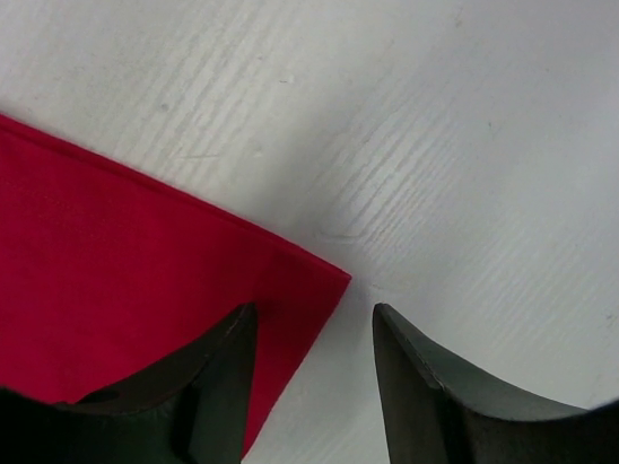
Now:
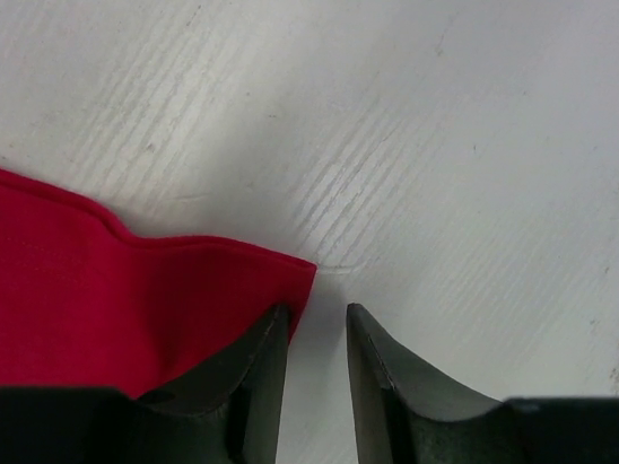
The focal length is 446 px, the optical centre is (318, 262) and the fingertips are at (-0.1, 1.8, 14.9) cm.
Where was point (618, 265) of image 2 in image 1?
out of view
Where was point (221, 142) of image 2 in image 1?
[232, 105]
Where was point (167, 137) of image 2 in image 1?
[180, 97]
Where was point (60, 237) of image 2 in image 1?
[77, 189]
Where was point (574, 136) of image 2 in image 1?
[601, 118]
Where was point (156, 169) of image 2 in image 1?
[168, 128]
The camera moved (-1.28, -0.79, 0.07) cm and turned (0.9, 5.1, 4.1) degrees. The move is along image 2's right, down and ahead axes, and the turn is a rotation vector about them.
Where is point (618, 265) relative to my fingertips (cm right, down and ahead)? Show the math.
In image 1: out of view, so can't triangulate
Depth by eye ≈ 17.5 cm
Right of the camera = (x − centre x) × depth / focal length = (618 − 318) × 17.5 / 446 = 11.8 cm
Down from the camera = (y − centre y) × depth / focal length = (265 − 262) × 17.5 / 446 = 0.1 cm
From the fingertips = (right, down, depth) − fingertips = (11.8, 0.1, 17.5) − (-0.1, 1.8, 14.9) = (11.9, -1.7, 2.6) cm
Would closing now pinch that exact spot? no
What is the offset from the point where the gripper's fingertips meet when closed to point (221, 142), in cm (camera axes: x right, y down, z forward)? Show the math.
In image 1: (232, 105)
Lens distortion: small
Corrected for the turn = (232, 105) rotated by (-0.9, -5.1, -4.1) degrees = (180, 117)
Disparity in x = 180 − 221 = -41 px
Pixels from centre = 180 − 318 = -138 px
Depth = (focal length × move right − pixels from centre × move ahead) / disparity = (446 × (-1.28) − (-138) × 0.07) / (-41) = (-570.88 − (-9.66)) / (-41) = -561.22 / (-41) = 13.7 cm
Right of the camera = (x − centre x) × depth / focal length = (221 − 318) × 13.7 / 446 = -3.0 cm
Down from the camera = (y − centre y) × depth / focal length = (142 − 262) × 13.7 / 446 = -3.7 cm
From the fingertips = (right, down, depth) − fingertips = (-3.0, -3.7, 13.7) − (-0.1, 1.8, 14.9) = (-2.9, -5.5, -1.2) cm
Would closing now pinch that exact spot? no
